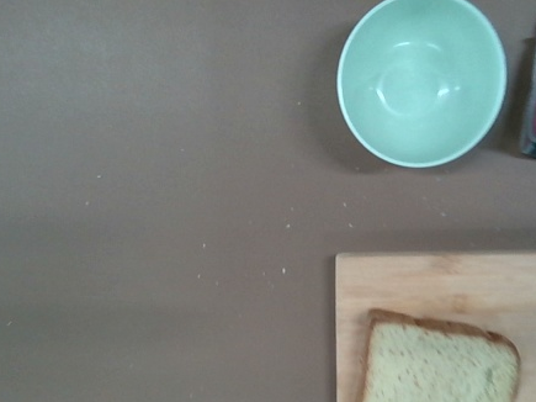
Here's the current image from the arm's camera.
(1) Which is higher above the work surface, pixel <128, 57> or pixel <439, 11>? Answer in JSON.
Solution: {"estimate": "pixel <439, 11>"}
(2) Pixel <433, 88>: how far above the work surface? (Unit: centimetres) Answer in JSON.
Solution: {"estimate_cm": 1.5}
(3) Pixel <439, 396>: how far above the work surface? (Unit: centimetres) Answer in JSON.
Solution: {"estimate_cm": 2.9}
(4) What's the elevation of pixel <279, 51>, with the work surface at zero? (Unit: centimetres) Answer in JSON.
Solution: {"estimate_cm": 0.0}
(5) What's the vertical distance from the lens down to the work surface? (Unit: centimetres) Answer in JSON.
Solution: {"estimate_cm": 41.3}
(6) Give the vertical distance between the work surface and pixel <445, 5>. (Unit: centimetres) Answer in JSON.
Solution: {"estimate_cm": 4.9}
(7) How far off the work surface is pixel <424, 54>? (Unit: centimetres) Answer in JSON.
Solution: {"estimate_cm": 1.8}
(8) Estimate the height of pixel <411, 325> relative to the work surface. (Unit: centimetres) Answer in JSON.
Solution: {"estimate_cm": 2.9}
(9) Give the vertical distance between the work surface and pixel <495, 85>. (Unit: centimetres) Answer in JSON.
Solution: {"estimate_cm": 5.1}
